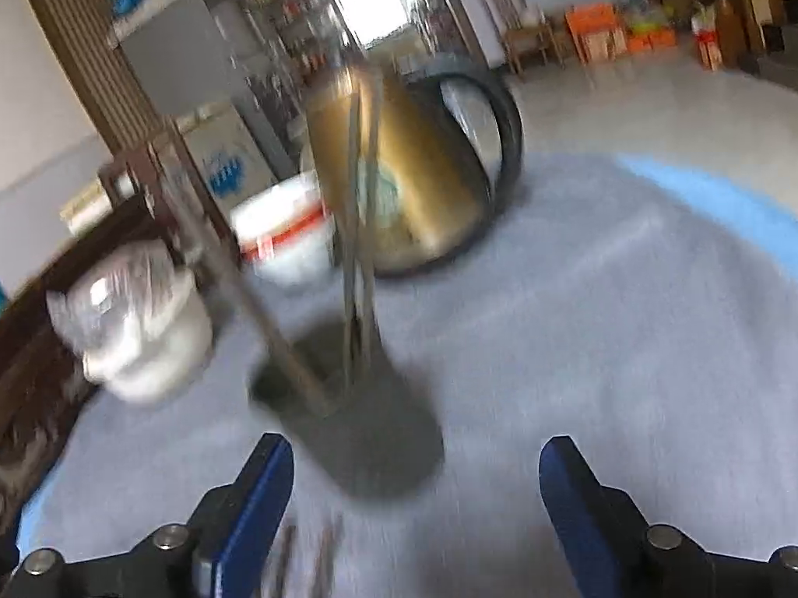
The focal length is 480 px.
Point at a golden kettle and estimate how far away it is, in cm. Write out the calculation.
Location: (436, 199)
Opposite edges: (319, 181), (522, 136)
Size in pixels = sqrt((522 - 319)**2 + (181 - 136)**2) = 208 px
True size ~ 19.8 cm
Depth = focal length * true size / size in pixels = 480 * 19.8 / 208 = 45.7 cm
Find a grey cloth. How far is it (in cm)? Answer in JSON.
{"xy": [609, 318], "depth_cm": 31.9}
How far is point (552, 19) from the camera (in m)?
3.428
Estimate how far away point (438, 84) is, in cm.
40.0
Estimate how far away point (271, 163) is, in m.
2.610
